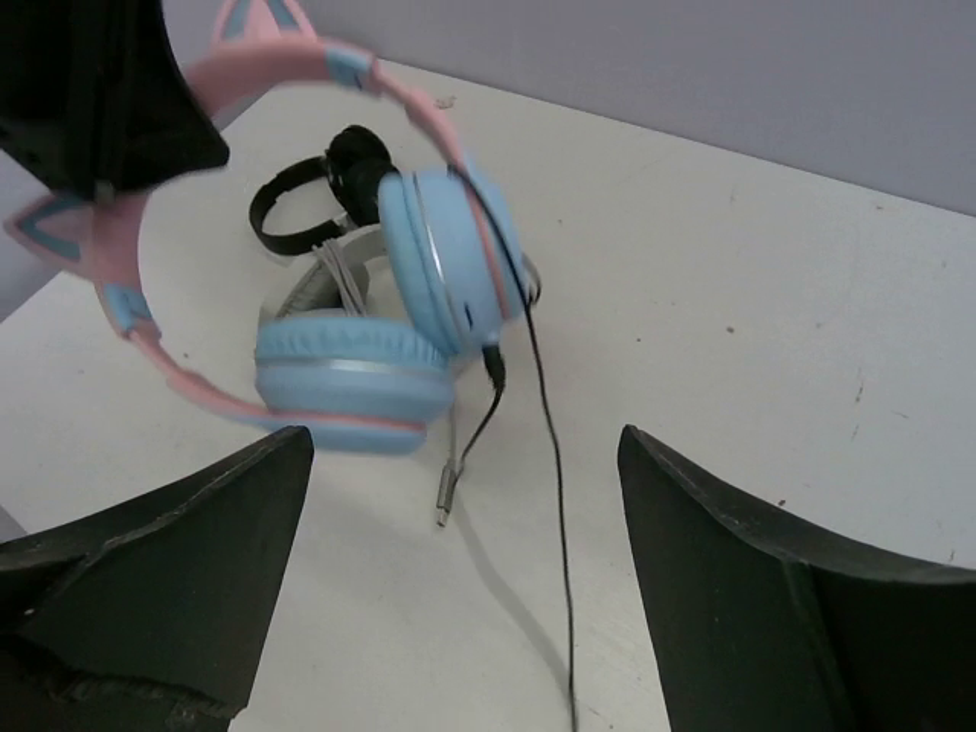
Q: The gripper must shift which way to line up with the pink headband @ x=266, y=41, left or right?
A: Left
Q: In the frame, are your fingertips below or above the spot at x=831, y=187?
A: Below
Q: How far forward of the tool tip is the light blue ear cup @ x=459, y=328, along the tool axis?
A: 8.7 cm
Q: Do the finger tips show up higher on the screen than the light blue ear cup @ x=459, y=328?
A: No
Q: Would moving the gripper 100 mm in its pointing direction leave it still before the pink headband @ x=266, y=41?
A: Yes
